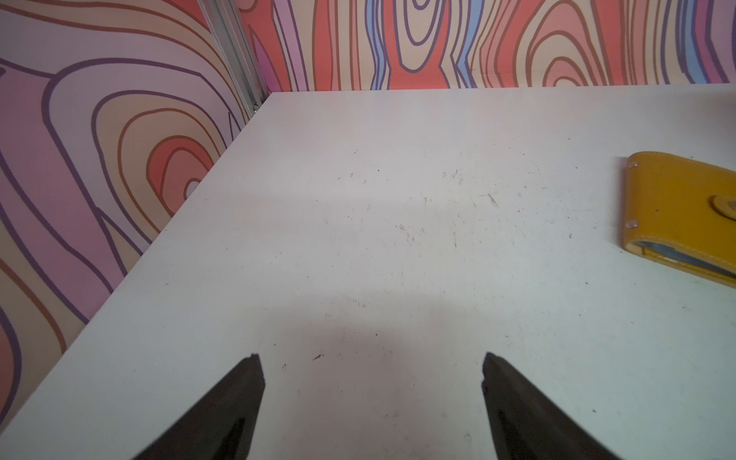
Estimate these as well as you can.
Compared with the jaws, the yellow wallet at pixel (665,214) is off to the right.
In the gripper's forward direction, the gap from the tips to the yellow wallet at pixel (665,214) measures 10.7 cm.
